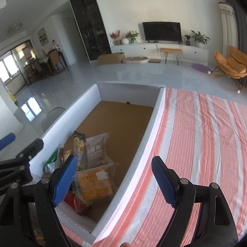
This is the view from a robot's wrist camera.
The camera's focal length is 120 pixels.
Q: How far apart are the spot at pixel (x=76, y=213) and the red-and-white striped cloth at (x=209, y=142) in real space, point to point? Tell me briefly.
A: Close to 0.429 metres.
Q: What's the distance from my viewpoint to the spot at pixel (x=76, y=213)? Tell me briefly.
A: 0.195 metres from the camera.
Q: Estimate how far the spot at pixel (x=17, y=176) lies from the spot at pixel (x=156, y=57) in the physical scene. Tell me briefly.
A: My estimate is 2.866 metres.
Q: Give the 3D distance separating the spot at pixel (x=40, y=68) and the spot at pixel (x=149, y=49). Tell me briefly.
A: They're about 3.566 metres apart.
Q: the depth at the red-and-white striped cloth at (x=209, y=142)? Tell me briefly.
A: Estimated at 0.303 metres.
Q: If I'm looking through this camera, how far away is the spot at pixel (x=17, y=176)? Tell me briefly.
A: 0.079 metres from the camera.
